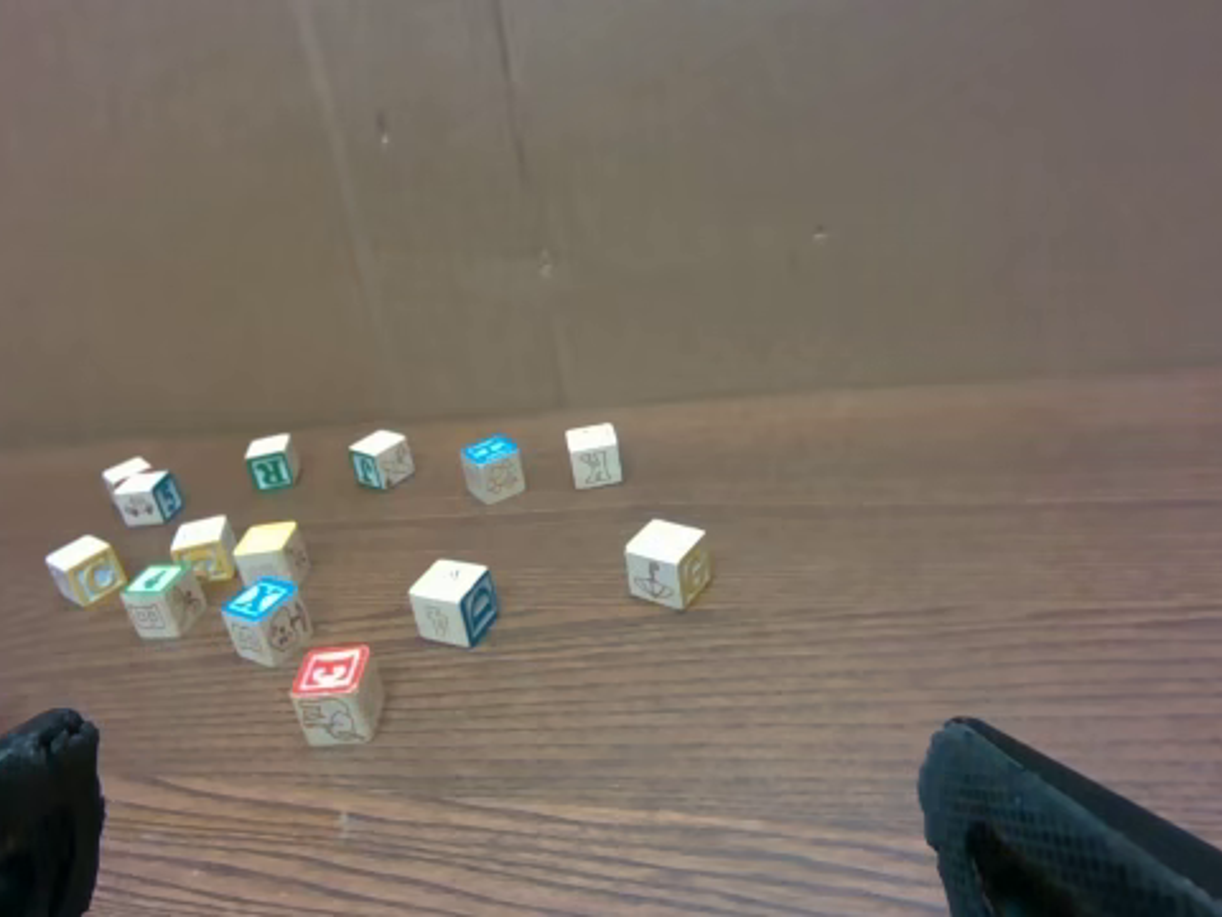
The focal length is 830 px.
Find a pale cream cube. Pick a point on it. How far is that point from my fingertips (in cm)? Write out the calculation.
Where the fingertips would meet: at (527, 759), depth: about 9.5 cm
Pale cream cube: at (87, 571), depth: about 50.5 cm
Forward = object depth - fingertip depth = 50.5 - 9.5 = 41.0 cm
Right of the fingertips: about -27.1 cm
Down from the fingertips: about 3.7 cm
Total distance = sqrt(forward^2 + right^2 + down^2) = sqrt(41.0^2 + (-27.1)^2 + 3.7^2) = 49.3 cm
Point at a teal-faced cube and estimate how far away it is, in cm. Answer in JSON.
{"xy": [273, 459], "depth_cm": 59.9}
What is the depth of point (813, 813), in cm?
28.8
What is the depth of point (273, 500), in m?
0.596
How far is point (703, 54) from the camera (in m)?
0.518
